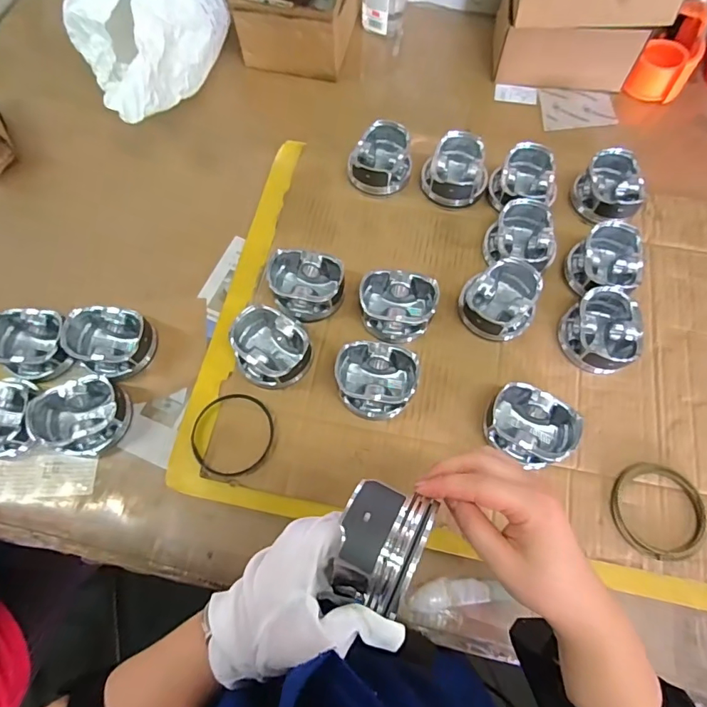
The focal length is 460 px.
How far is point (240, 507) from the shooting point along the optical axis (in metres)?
0.470

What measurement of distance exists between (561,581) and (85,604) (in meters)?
1.057

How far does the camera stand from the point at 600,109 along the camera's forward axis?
665 mm

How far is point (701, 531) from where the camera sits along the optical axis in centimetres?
45.3

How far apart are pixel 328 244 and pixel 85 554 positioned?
435 millimetres

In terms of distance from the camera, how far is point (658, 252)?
0.570m

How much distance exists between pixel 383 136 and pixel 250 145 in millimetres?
189

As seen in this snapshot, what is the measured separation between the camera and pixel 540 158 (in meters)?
0.580

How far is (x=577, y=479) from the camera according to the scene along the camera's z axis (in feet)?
1.559

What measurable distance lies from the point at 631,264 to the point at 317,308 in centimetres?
36.0

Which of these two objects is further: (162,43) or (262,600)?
(162,43)

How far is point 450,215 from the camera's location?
0.594m

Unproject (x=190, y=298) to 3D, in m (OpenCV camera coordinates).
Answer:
(-0.209, -0.070, 0.587)

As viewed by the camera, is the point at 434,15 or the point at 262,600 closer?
the point at 262,600

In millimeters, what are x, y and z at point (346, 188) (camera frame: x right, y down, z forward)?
(-10, -222, 616)

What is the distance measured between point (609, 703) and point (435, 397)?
0.294m

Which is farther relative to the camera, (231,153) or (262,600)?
(231,153)

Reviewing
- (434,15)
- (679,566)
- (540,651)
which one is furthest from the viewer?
(434,15)

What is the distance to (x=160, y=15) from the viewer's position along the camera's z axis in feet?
1.797

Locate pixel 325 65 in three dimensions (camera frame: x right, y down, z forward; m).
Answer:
(-0.041, -0.424, 0.675)

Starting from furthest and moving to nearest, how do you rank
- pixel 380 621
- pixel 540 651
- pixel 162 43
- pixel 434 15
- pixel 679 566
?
pixel 434 15 > pixel 162 43 > pixel 679 566 > pixel 540 651 > pixel 380 621

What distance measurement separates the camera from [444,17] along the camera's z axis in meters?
0.762

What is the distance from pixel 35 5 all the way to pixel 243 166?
512mm
